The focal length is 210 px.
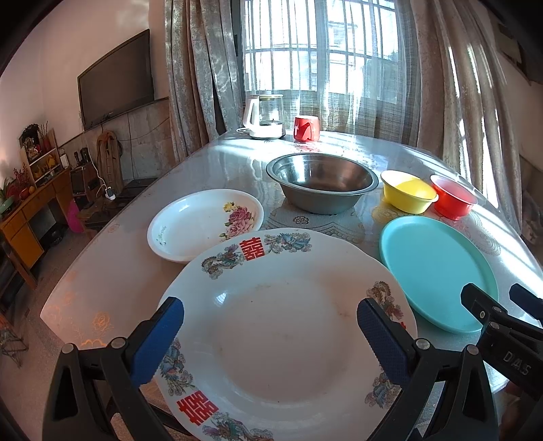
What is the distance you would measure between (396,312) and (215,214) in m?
0.258

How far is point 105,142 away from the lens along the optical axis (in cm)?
123.4

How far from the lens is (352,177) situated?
1.095ft

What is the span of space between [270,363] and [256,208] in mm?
187

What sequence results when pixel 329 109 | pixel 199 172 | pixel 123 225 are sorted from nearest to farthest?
pixel 123 225 < pixel 199 172 < pixel 329 109

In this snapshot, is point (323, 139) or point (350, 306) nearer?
point (350, 306)

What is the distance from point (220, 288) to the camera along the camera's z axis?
17.6cm

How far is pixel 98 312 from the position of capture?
0.168 m

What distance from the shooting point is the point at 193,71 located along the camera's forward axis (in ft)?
2.701

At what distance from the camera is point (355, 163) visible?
0.335 metres

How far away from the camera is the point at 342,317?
16.1cm

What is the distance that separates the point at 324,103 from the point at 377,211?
3.152 feet

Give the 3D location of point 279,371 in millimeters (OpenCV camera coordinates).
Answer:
(7, 99, 131)

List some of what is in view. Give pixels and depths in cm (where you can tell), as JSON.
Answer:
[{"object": "smaller white floral plate", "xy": [203, 224], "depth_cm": 27.7}, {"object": "TV", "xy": [115, 78]}, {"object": "large white plate", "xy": [288, 325], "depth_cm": 16.0}]

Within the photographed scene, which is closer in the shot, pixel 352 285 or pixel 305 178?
pixel 352 285

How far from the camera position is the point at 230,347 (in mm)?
146

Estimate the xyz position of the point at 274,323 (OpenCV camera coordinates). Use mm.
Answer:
(4, 72, 162)

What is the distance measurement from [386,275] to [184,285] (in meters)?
0.172
